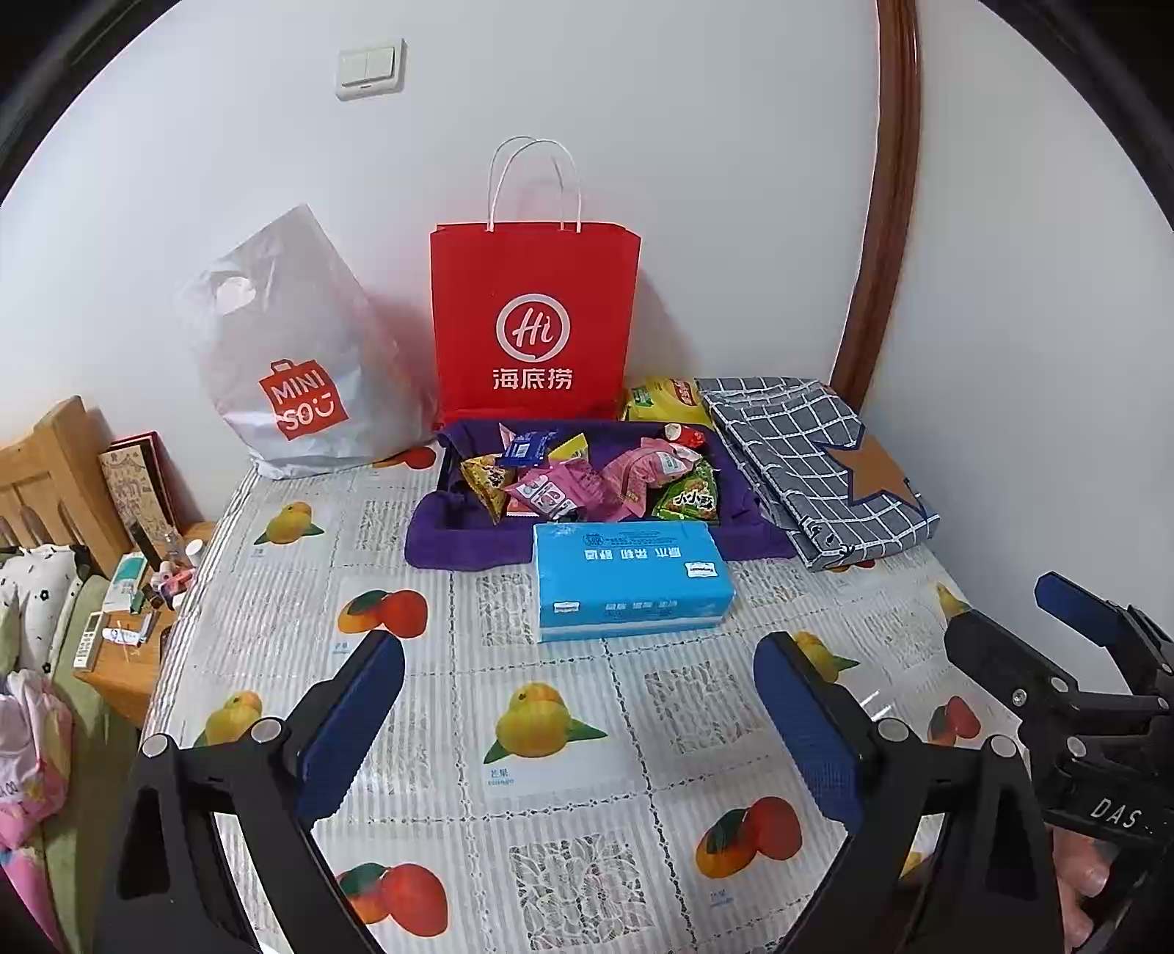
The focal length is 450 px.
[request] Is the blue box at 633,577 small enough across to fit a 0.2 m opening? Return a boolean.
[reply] true
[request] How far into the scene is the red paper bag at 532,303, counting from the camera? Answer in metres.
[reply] 0.463 m
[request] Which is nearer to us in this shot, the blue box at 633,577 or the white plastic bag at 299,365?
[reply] the blue box
